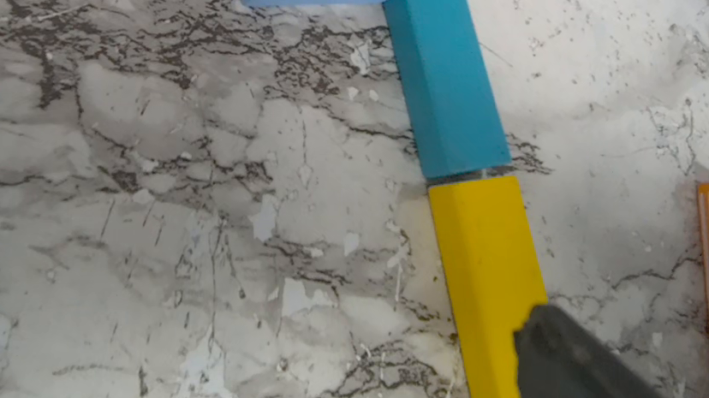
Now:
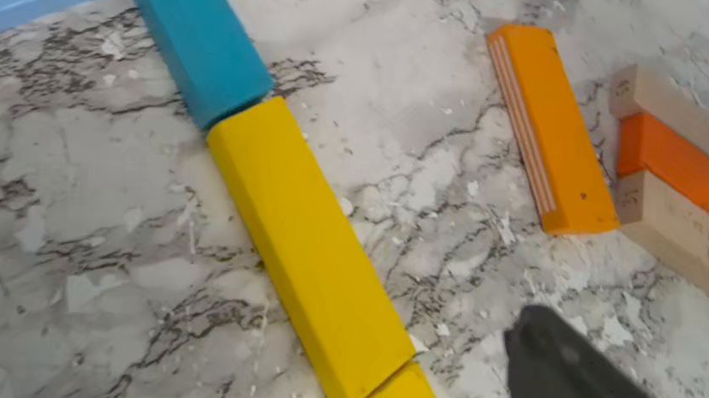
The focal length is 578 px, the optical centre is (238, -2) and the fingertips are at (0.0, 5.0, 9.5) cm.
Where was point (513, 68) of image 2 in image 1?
out of view
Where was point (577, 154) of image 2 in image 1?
out of view
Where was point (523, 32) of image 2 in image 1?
out of view
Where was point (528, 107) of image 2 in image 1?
out of view
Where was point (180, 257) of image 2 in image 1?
[384, 299]
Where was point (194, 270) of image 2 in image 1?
[395, 318]
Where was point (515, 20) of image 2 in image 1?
out of view
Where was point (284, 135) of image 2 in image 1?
[514, 219]
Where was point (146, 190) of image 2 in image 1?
[367, 219]
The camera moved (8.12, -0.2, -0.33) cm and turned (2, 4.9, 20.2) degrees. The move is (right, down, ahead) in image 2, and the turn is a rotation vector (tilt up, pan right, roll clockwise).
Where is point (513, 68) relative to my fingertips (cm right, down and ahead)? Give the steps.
Match in image 1: out of view, so can't triangulate
Depth ≈ 26.3 cm
Right of the camera ≈ 12.5 cm
Down from the camera ≈ 3.0 cm
From the fingertips = (right, down, depth) - fingertips = (12.5, 3.0, 26.3) - (0.0, 5.0, 9.5) = (12.5, -2.0, 16.8) cm
Between the fingers? no
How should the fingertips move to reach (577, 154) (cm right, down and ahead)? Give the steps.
Match in image 1: out of view, so can't triangulate
Depth ≈ 24.6 cm
Right of the camera ≈ 14.4 cm
Down from the camera ≈ 6.2 cm
From the fingertips = (right, down, depth) - fingertips = (14.4, 6.2, 24.6) - (0.0, 5.0, 9.5) = (14.4, 1.2, 15.1) cm
Between the fingers? no
